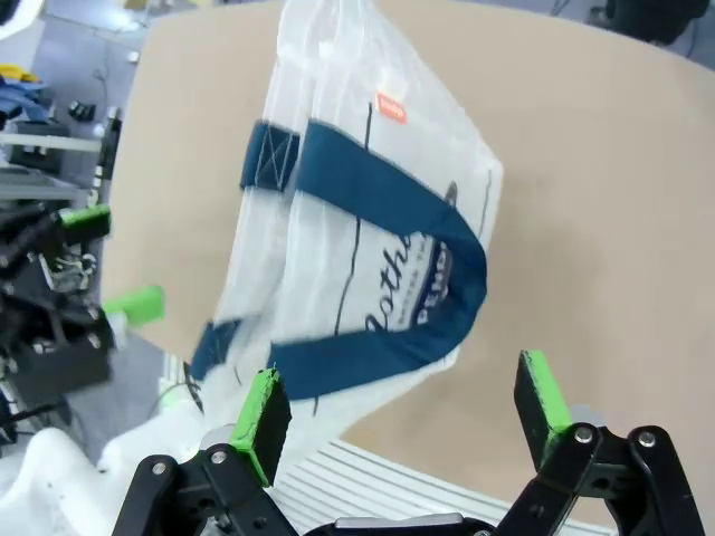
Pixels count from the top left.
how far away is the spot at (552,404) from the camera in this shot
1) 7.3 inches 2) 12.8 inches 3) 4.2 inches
3
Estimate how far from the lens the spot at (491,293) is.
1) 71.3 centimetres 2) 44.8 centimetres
2
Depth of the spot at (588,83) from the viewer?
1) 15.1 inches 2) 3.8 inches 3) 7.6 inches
1
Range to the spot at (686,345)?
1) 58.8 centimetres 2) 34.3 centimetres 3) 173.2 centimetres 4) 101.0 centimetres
2
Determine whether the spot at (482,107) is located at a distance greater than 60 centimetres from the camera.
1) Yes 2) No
2
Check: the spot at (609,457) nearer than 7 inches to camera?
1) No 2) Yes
2
